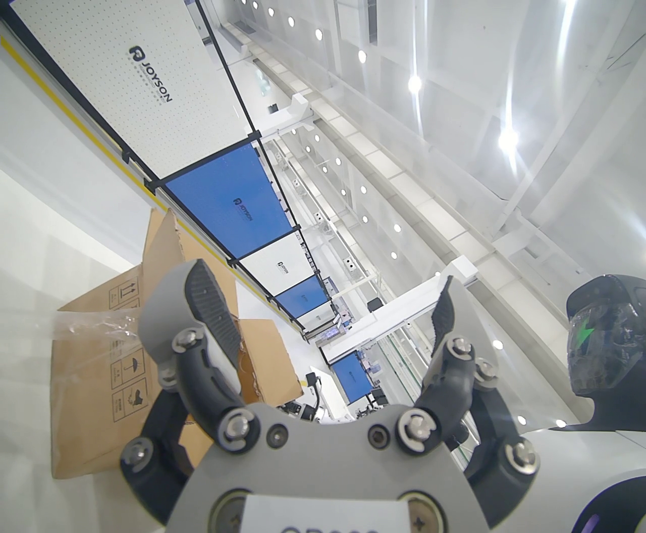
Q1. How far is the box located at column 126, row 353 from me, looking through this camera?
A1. Somewhere near 28.5 centimetres.

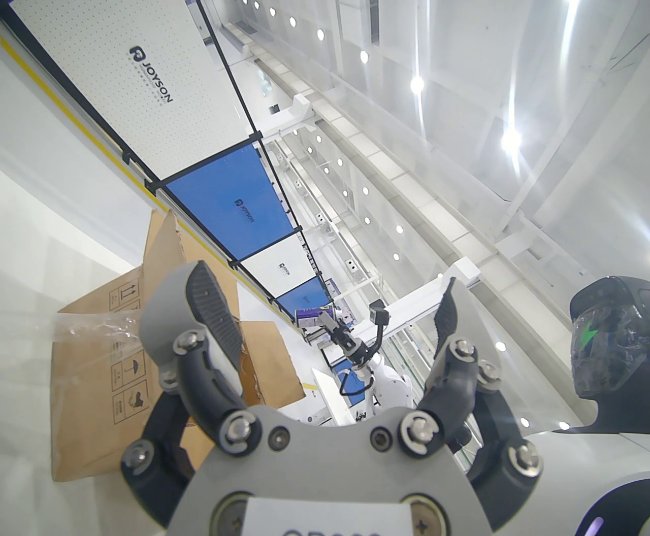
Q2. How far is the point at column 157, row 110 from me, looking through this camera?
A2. Somewhere near 185.5 centimetres.

